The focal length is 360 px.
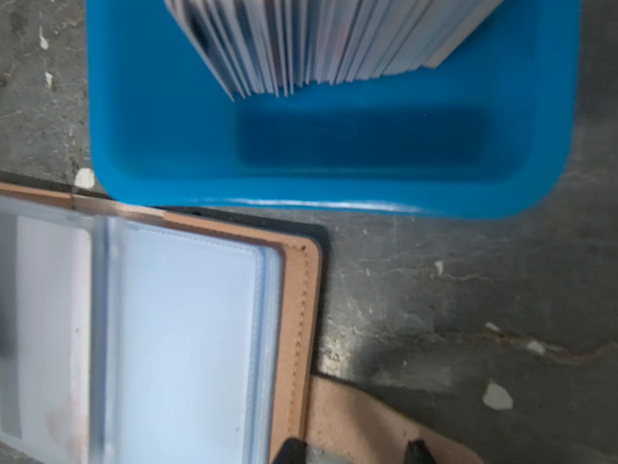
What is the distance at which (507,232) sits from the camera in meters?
0.091

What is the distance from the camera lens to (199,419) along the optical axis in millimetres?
128

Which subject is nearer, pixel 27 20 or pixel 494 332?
pixel 494 332

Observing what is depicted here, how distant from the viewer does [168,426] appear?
13.3 centimetres

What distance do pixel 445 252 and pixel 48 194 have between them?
0.151 metres

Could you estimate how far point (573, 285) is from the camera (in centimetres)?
8.5

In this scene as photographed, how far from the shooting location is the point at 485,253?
94 millimetres

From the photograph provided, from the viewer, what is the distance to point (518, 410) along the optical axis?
0.301ft

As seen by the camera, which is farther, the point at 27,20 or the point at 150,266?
the point at 27,20

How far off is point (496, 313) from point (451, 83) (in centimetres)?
5.9

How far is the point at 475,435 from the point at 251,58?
0.359 ft

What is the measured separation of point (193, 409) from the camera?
0.421 ft

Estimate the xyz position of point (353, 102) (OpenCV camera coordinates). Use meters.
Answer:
(0.013, -0.034, 0.105)

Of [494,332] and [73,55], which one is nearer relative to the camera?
[494,332]

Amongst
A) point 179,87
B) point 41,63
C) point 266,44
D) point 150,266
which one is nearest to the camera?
point 266,44

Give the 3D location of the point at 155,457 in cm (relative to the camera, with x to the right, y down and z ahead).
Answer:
(-5.4, 7.7, 13.8)

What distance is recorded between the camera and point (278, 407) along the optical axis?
11.7 cm

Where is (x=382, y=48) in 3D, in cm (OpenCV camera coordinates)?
(1.6, -3.7, 8.0)

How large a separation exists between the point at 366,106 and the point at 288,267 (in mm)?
50

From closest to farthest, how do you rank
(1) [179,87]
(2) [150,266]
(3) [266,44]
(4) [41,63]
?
(3) [266,44] < (1) [179,87] < (2) [150,266] < (4) [41,63]

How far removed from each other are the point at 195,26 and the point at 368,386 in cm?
9.6

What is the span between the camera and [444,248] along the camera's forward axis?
9.8cm
